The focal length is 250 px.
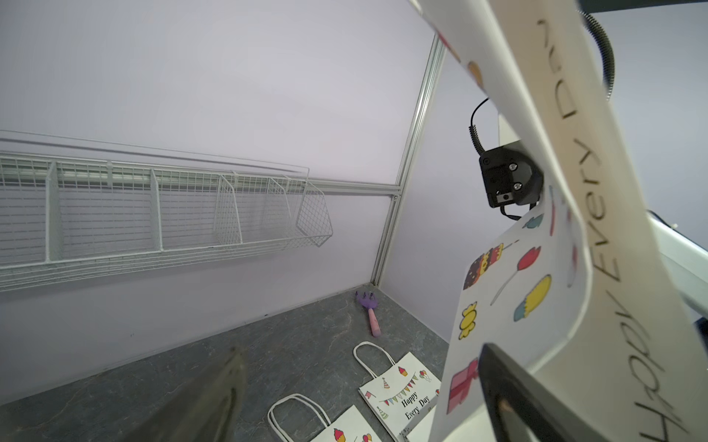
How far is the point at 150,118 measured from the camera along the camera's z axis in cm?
43.3

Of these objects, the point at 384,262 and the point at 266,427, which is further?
the point at 384,262

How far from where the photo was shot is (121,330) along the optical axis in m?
0.517

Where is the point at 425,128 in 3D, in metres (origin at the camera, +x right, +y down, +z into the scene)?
(0.252, -0.308, 0.912)

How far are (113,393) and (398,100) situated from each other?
0.969m

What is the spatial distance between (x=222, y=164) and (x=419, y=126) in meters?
0.673

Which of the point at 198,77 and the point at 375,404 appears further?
the point at 375,404

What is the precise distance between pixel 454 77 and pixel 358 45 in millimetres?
367

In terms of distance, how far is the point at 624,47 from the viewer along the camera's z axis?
56.4 centimetres

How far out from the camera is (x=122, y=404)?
0.445m

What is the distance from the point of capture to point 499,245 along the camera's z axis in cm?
22.8

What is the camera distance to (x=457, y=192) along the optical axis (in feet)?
2.730

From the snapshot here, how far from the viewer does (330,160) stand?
724 millimetres

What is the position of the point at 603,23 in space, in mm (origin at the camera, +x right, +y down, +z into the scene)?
(584, -433, 586)

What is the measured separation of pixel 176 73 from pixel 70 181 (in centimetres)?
23.4

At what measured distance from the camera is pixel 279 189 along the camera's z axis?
632 millimetres

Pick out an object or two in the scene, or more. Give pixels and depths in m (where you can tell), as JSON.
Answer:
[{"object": "wire rack", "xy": [153, 214]}, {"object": "purple rake", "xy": [371, 309], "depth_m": 0.832}]

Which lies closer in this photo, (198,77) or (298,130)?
(198,77)
